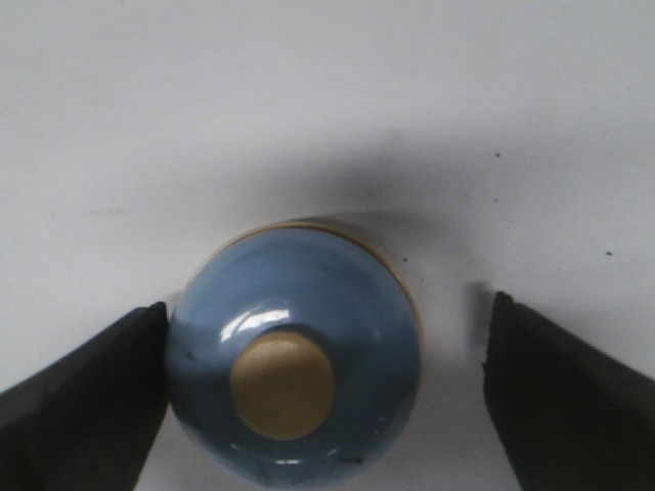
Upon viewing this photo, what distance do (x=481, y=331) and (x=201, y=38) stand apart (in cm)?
11.3

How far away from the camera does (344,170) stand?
0.140m

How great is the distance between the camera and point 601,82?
0.140m

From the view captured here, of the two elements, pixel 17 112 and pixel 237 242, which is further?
pixel 17 112

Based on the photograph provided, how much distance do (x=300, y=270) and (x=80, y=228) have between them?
72 mm

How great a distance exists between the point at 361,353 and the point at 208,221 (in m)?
0.061

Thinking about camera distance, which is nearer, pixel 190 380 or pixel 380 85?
pixel 190 380

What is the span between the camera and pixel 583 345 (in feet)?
0.285

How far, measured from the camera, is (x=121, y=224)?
0.139 meters

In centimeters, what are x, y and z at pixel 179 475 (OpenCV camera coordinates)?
(-4.0, 6.7, 13.5)

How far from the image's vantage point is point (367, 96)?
0.141m

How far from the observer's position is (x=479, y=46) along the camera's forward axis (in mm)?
141

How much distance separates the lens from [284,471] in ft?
0.336

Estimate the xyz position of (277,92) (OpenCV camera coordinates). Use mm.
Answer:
(-14, -37, 141)

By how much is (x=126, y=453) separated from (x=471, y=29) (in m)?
0.133

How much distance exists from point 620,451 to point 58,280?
0.134 m

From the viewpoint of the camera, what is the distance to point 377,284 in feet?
0.363

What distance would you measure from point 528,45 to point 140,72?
10.9 centimetres

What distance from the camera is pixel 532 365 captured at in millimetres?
93

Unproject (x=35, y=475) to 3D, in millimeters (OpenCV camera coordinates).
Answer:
(-40, 34, 68)
